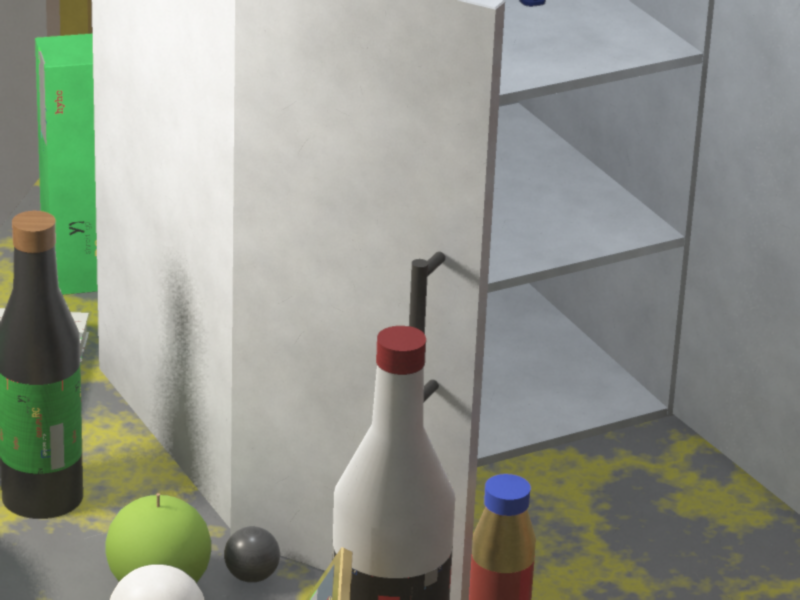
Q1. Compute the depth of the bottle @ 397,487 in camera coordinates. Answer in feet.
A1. 5.7 feet

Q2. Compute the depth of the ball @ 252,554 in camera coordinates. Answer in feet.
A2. 6.5 feet

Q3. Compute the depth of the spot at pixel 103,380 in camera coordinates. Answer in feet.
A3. 7.3 feet

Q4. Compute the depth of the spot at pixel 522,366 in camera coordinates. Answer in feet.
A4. 7.4 feet

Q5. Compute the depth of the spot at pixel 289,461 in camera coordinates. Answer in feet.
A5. 6.5 feet

